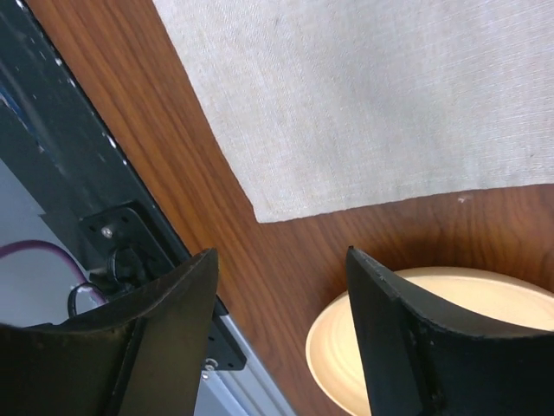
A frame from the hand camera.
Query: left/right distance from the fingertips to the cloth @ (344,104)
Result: Looks like 3.4 centimetres to the right.
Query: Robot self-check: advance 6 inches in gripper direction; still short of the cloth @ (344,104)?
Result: No
